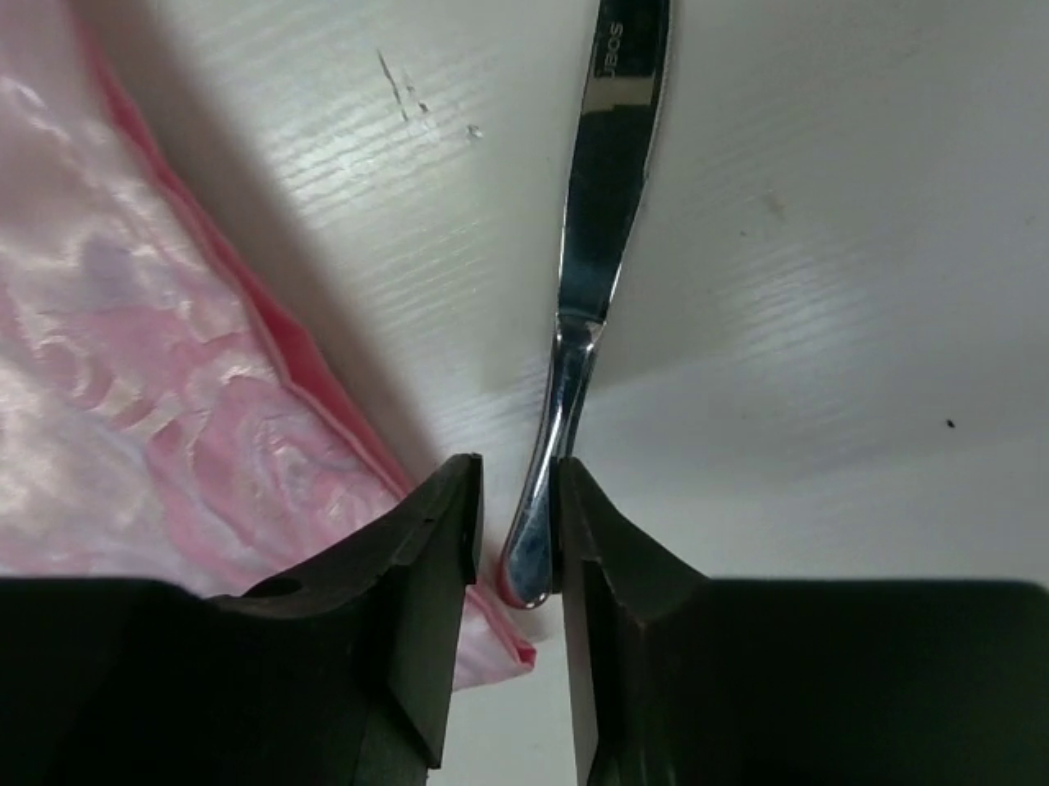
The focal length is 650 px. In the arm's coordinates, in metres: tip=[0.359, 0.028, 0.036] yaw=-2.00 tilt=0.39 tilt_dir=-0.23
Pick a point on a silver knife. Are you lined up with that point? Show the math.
Silver knife: pixel (599, 213)
Where the gripper would land: (523, 423)
Error right in the image ≈ 0.018 m
Error up in the image ≈ 0.055 m
Image right, in the arm's axes = (cos(yaw), sin(yaw)) = (cos(-2.00), sin(-2.00)) = (-0.416, -0.909)
Image up, in the arm's axes = (-sin(yaw), cos(yaw)) = (0.909, -0.416)
Move = error right * image right + error up * image up = 0.018 * (-0.416, -0.909) + 0.055 * (0.909, -0.416) = (0.043, -0.039) m
Target = tip + move = (0.359, 0.028) + (0.043, -0.039) = (0.402, -0.011) m
Length of the move = sqrt(0.043^2 + (-0.039)^2) = 0.058 m
Lined up (within 0.02 m)? 0.058 >= 0.02, so no
